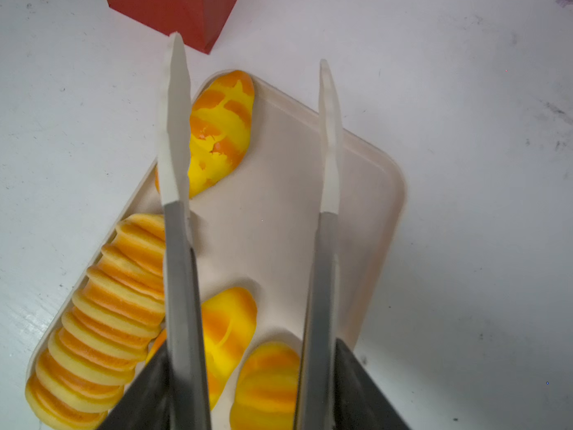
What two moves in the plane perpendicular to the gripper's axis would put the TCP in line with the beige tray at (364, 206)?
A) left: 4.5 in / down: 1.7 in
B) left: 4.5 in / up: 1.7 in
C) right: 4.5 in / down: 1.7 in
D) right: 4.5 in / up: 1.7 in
C
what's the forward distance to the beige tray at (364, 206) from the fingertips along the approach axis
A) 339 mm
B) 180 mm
B
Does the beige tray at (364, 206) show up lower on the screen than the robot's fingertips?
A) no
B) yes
A
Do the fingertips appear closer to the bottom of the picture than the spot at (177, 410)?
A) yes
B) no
B
